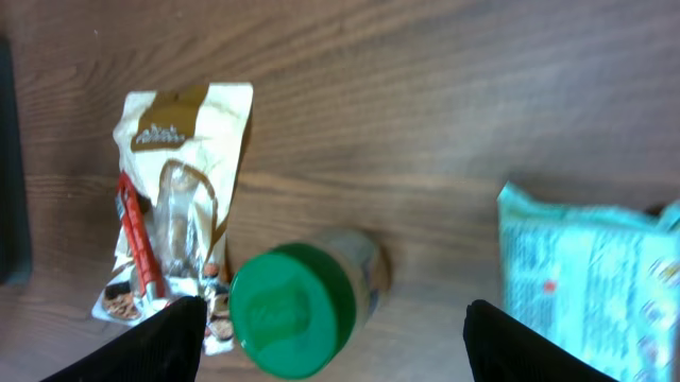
(1) Is the green-lidded jar under 10 centimetres across? (yes/no)
Solution: yes
(2) Given that the teal packet won't move, must the green-lidded jar go left or right to reach it?
Solution: right
